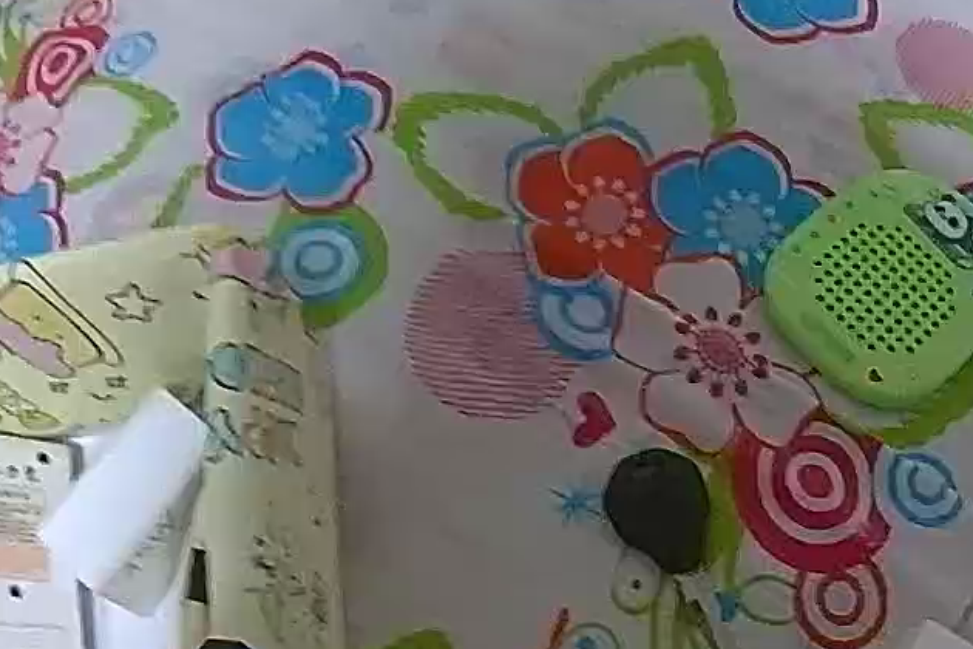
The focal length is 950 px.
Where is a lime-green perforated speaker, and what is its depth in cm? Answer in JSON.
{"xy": [890, 283], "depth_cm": 31.6}
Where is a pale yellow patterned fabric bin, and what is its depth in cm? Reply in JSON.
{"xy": [40, 346], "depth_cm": 22.7}
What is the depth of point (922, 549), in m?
0.285
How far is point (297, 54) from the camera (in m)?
0.362
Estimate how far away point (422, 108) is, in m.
0.349
